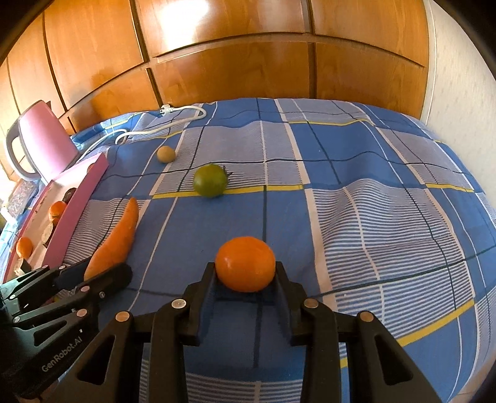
1. Identify the green lime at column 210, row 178 and give its position relative to the camera as x, y, z in inches, using the axes x right, y down, z forward.
[-1.1, -1.3, 6.6]
2. Estimate the offset from the camera to the carrot in inches, expressed along x right, y down, z forward.
[-4.3, 1.2, 5.1]
